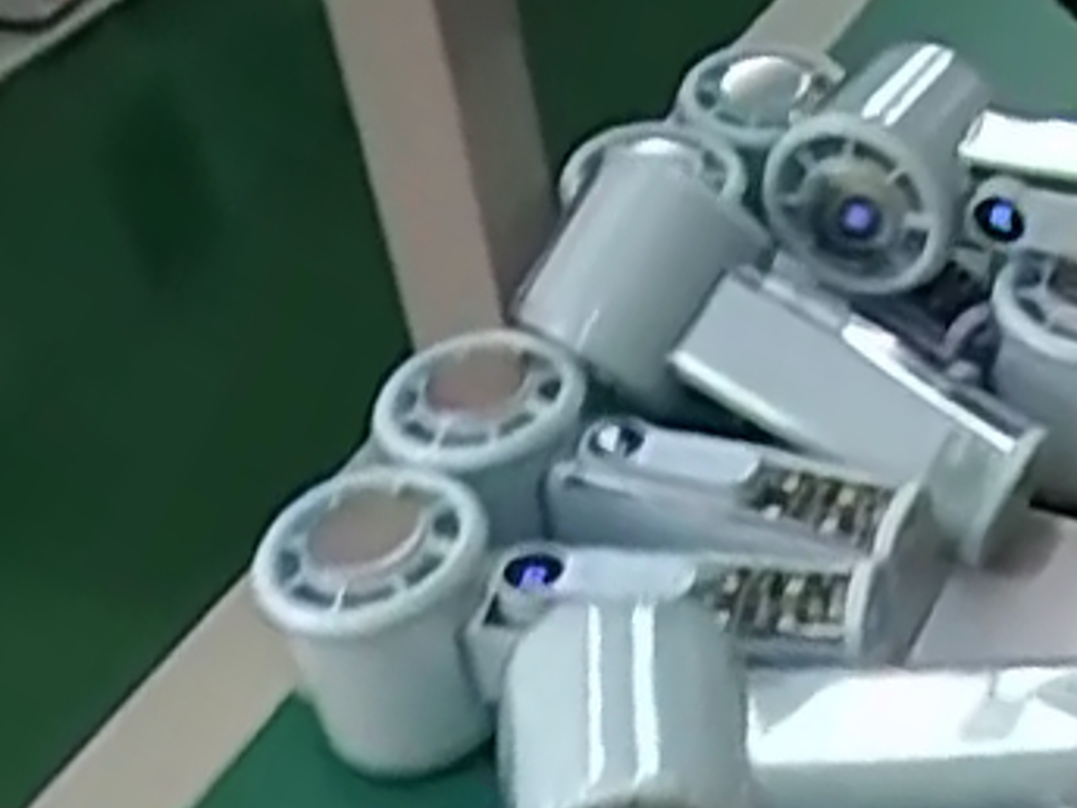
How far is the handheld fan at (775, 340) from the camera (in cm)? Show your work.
Opposite edges: (565, 216), (1019, 513)
Physical span: about 14.8 cm
Span in the image = sqrt((1019 - 565)^2 + (513 - 216)^2) = 543 px
Focal length: about 1830 px
Distance from the camera = focal length * physical span / span in the image = 1830 * 14.8 / 543 = 49.9 cm
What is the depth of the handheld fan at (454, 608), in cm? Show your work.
Opposite edges: (315, 714), (851, 569)
Physical span: about 13.9 cm
Span in the image = sqrt((851 - 315)^2 + (714 - 569)^2) = 555 px
Distance from the camera = focal length * physical span / span in the image = 1830 * 13.9 / 555 = 45.8 cm
